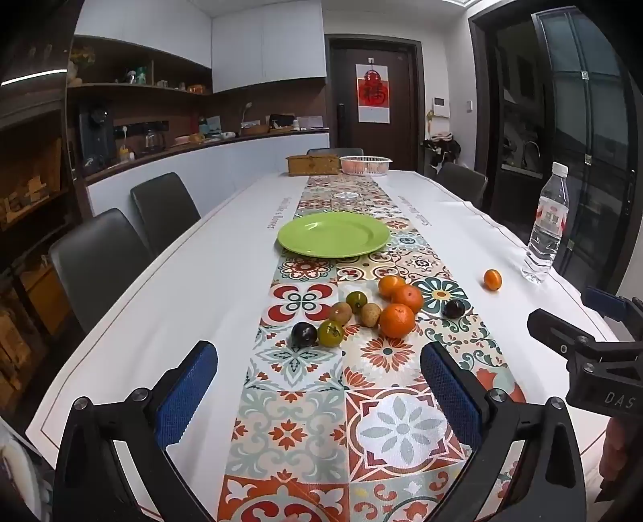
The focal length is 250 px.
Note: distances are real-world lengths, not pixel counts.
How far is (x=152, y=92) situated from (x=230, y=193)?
110.5cm

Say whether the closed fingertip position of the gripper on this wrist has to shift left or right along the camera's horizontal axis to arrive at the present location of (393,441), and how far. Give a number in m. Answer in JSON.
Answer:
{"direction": "right", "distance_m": 0.062}

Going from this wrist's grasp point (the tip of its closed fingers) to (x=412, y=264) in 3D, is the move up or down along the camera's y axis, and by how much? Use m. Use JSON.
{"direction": "up", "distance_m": 0.049}

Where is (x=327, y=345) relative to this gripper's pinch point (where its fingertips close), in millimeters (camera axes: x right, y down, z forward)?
(10, 41, 120)

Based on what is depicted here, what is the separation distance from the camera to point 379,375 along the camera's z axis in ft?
0.728

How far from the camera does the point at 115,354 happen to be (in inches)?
9.34

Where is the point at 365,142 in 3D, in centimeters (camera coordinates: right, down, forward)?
(48.0, -134.2, 227.0)

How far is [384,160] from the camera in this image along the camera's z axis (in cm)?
114.7

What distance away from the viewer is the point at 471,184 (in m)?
0.742

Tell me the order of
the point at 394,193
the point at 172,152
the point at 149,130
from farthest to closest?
the point at 149,130 → the point at 172,152 → the point at 394,193

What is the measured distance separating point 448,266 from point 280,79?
81.67 inches

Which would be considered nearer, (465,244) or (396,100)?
(465,244)

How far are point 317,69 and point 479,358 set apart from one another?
86.61 inches

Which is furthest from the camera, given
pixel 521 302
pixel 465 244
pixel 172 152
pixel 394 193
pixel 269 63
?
pixel 269 63

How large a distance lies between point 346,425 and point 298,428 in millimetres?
40

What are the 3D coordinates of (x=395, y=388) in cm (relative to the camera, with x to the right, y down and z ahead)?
(7.3, 10.9, 20.7)

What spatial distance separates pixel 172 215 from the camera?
40.03 inches

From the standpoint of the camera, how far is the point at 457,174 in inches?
33.07

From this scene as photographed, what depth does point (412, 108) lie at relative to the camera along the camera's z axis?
2008 millimetres

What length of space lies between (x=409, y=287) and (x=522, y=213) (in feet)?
8.140

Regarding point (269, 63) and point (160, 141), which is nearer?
point (160, 141)

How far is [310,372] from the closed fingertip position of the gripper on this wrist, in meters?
0.120

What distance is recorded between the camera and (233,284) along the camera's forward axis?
1.211 feet

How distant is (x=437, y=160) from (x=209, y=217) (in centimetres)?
212.1

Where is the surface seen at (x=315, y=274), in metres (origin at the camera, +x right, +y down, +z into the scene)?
(-0.004, 0.003, 0.383)

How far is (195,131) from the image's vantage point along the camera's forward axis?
191.3cm
